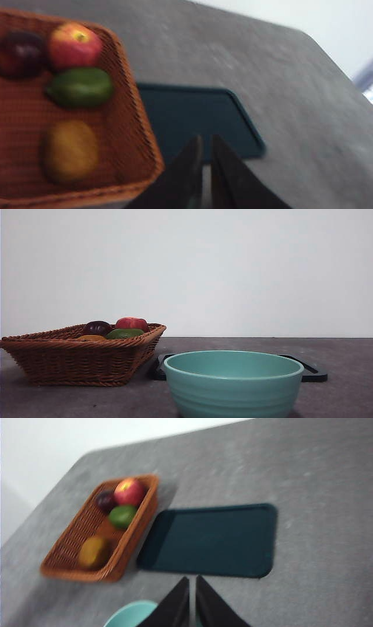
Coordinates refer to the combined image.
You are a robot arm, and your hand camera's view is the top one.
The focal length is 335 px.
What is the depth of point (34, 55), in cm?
42.7
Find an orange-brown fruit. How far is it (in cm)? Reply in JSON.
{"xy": [72, 149], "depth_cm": 35.8}
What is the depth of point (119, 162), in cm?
42.0
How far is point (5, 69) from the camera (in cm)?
42.0
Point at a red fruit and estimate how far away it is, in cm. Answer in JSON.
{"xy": [75, 43], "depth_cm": 45.4}
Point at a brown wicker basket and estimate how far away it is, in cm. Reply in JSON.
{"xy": [8, 108], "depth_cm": 40.9}
